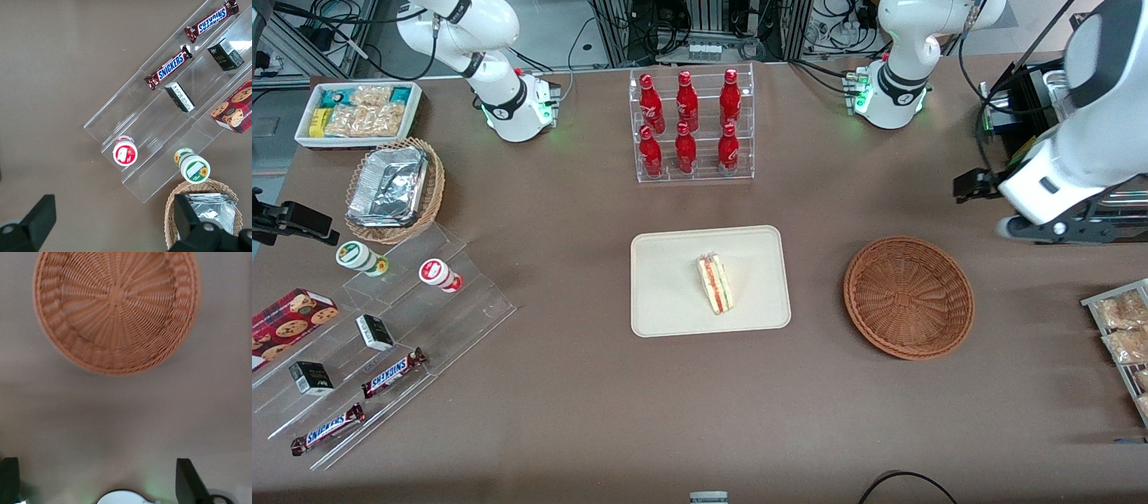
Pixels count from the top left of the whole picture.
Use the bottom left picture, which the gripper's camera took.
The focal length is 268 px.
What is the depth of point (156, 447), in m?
0.654
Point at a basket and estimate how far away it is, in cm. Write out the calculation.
Position in the image: (115, 288)
Endpoints: (33, 291), (200, 291)
Span in the image = 200 − 33 = 167 px
Actual span ≈ 28.8 cm
Distance from the camera = focal length × actual span ÷ span in the image = 268 × 28.8 ÷ 167 = 46.2 cm
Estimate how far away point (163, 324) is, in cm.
51.8
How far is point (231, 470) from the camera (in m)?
0.676
